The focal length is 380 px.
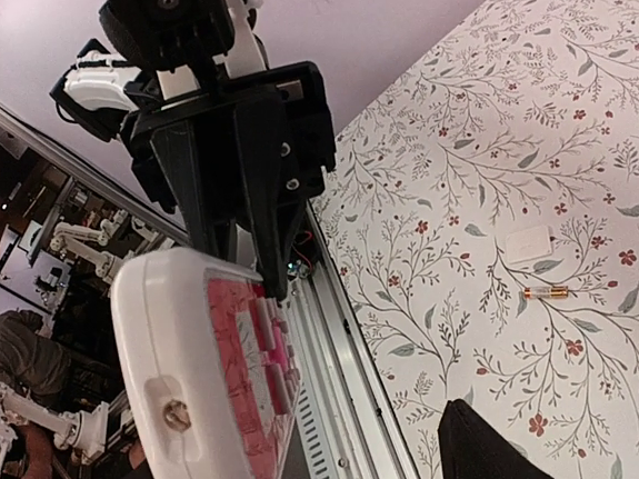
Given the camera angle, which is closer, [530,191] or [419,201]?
[530,191]

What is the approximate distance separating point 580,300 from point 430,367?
0.164 m

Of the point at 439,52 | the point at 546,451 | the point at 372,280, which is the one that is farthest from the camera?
the point at 439,52

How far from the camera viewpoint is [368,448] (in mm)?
360

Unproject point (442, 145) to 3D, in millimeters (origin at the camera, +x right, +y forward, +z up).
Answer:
(177, 515, 135)

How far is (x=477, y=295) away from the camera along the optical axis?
0.368m

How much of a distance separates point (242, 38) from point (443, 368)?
0.338 m

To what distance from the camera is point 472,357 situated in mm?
336

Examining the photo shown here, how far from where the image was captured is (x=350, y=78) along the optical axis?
72.8cm

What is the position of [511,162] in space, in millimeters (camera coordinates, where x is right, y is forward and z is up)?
(233, 413, 92)

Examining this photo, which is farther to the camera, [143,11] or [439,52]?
[439,52]

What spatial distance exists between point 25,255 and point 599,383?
15.185ft

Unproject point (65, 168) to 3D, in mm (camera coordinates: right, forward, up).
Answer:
(-540, 670, 146)

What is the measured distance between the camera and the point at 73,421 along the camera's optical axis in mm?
780

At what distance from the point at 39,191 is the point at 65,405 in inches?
109.37

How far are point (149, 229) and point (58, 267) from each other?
10.704 feet

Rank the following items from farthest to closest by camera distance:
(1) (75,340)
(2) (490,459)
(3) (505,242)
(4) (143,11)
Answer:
1. (1) (75,340)
2. (3) (505,242)
3. (4) (143,11)
4. (2) (490,459)

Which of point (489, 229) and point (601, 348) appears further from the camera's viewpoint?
point (489, 229)

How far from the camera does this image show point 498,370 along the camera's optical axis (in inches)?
12.24

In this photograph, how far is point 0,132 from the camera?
653 mm

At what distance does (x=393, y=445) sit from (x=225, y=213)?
11.74 inches

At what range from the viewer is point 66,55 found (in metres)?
0.556

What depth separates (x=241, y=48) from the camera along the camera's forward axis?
15.7 cm
